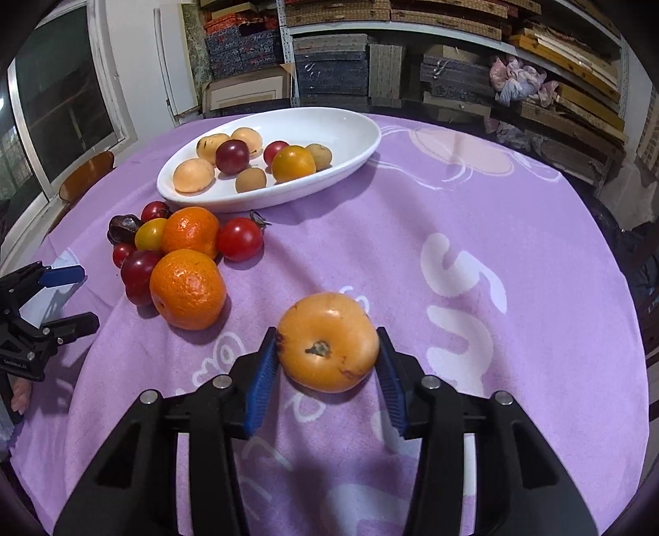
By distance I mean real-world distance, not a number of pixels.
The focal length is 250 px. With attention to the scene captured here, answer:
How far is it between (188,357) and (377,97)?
4.634ft

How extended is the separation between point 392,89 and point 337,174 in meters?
1.254

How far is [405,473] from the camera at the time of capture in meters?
0.082

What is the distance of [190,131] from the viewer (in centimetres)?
48.2

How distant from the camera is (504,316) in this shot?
0.123 m

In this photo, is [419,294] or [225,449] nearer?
[225,449]

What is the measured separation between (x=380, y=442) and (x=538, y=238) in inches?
8.63

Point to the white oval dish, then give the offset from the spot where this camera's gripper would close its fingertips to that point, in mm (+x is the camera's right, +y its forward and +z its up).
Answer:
(349,123), offset (31, 157, 228)

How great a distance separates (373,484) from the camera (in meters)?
0.081

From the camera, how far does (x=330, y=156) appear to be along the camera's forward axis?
0.743ft

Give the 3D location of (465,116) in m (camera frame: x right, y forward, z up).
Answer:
(0.702, 0.949, 0.774)

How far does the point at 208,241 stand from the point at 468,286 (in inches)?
6.68

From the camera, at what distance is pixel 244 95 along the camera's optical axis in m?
1.162

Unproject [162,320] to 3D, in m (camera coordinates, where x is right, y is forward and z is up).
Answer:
(-0.113, 0.148, -0.034)

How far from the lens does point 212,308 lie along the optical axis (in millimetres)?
126

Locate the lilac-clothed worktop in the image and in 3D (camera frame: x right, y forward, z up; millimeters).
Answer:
(473, 231), at (121, 180, 33)

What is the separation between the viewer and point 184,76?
105.8cm

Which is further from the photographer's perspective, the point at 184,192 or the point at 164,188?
the point at 184,192

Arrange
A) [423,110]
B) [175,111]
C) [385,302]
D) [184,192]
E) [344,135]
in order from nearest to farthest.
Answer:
[385,302]
[184,192]
[344,135]
[423,110]
[175,111]
